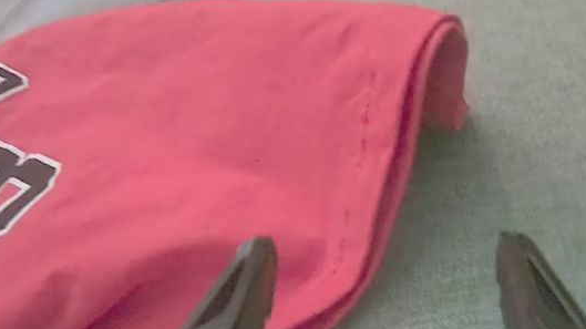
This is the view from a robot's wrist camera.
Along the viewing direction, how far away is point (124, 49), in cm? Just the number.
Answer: 24.3
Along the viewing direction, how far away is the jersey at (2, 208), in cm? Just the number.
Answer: 21.1
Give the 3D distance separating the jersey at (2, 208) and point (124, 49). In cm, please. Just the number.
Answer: 7.9
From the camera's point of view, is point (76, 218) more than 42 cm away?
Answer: No.
